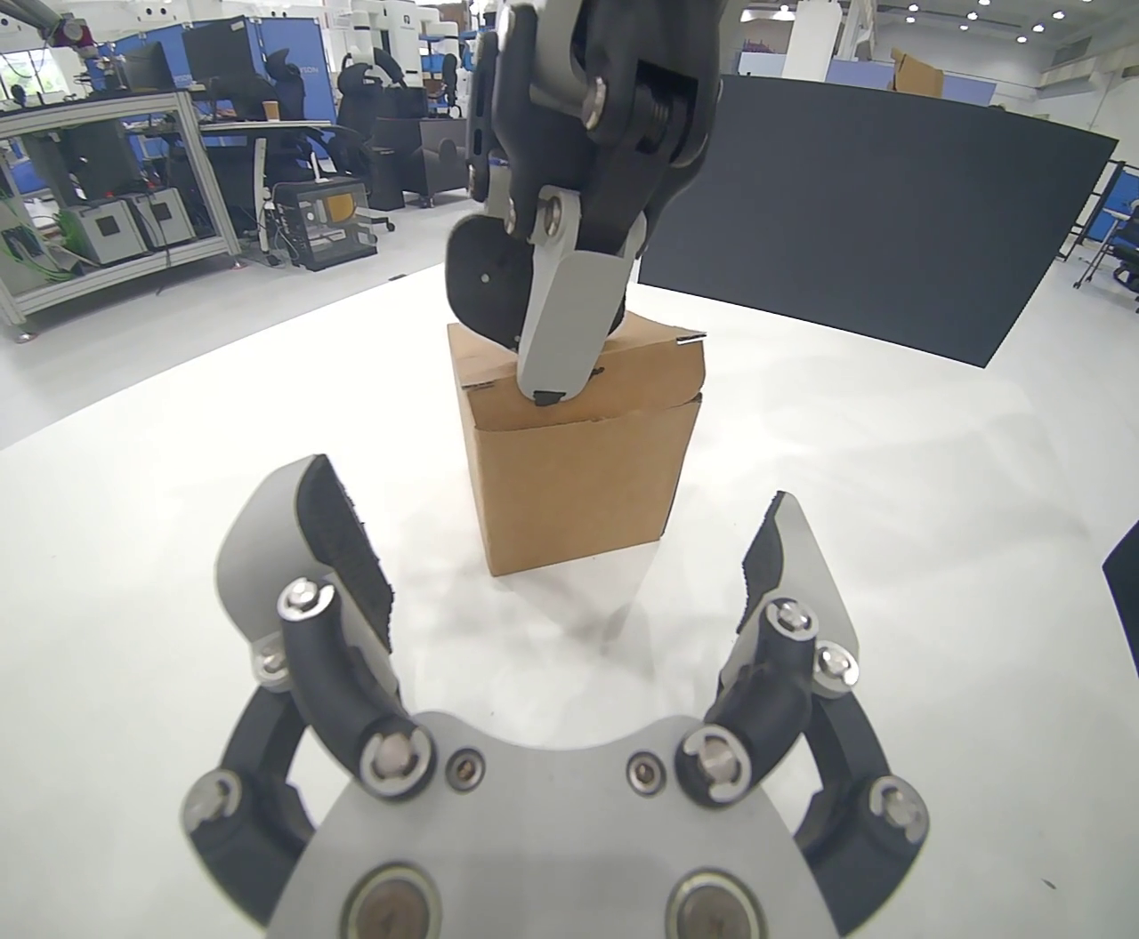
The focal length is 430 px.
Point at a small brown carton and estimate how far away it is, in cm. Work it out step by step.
Position in the image: (578, 463)
Edges: (466, 451), (697, 416)
Span in pixels = √((697 − 466)² + (451 − 416)²) = 234 px
True span ≈ 8.7 cm
Distance from the camera = focal length × true span / span in pixels = 430 × 8.7 / 234 = 16.0 cm
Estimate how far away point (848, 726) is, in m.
0.073
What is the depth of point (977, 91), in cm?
434.0
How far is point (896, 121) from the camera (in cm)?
64.1
